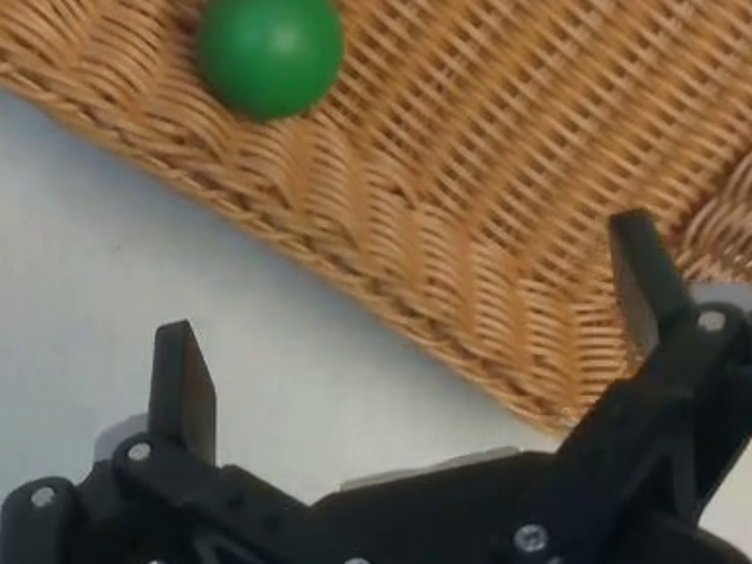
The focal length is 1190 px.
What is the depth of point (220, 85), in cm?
36.0
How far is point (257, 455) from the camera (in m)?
0.47
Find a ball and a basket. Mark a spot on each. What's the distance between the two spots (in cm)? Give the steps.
Ball: pixel (271, 44), depth ~ 35.0 cm
Basket: pixel (486, 224), depth ~ 41.7 cm
Gap in the image plane ~ 8.6 cm
Depth gap = 41.7 - 35.0 = 6.7 cm
Total distance = sqrt(gap in the image plane**2 + depth gap**2) = sqrt(8.6**2 + 6.7**2) = 10.9 cm
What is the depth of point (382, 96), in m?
0.40
